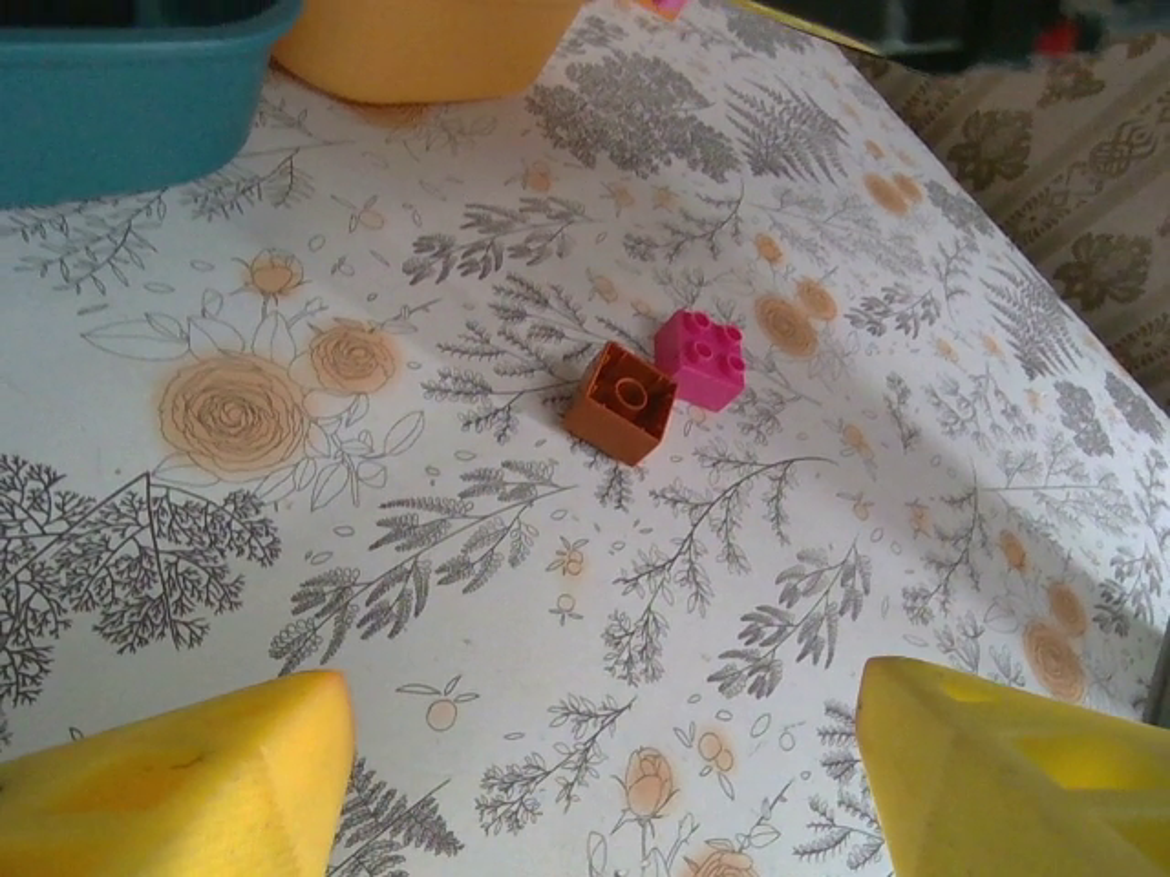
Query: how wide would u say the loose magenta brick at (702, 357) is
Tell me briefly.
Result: That'd be about 1.6 inches.
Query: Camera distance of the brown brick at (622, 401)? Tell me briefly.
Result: That's 9.8 inches.
